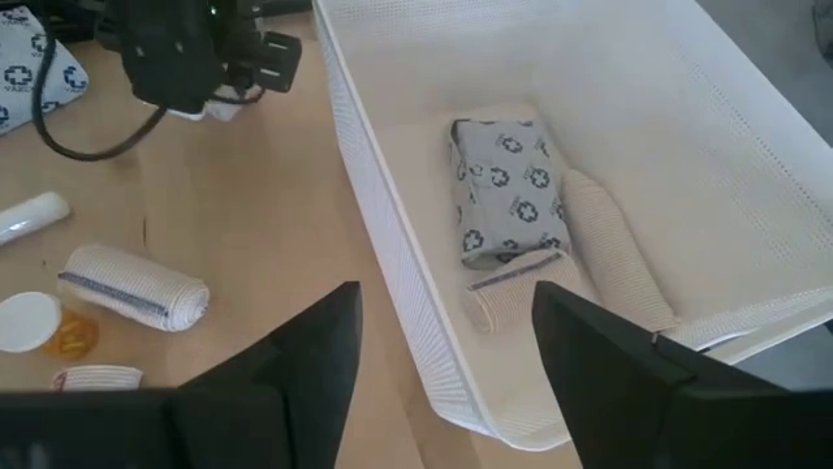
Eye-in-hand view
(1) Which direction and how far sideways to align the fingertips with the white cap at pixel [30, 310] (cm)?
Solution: left 30.4 centimetres
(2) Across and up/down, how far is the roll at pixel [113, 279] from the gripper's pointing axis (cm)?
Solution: left 26.8 centimetres; down 10.4 centimetres
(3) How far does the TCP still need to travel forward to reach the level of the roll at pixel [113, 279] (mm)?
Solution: approx. 221 millimetres
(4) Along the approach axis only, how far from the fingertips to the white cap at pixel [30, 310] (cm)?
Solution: approx. 17.9 centimetres
